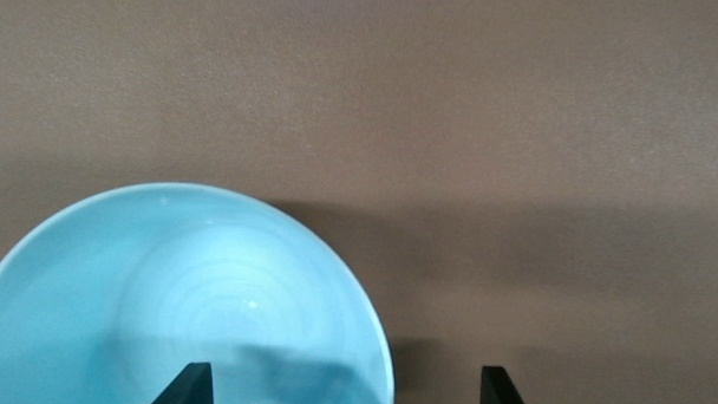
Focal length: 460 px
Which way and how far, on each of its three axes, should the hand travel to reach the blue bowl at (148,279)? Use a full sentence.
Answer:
The fingertips need to go 2.9 inches left, 1.4 inches up and 0.2 inches forward.
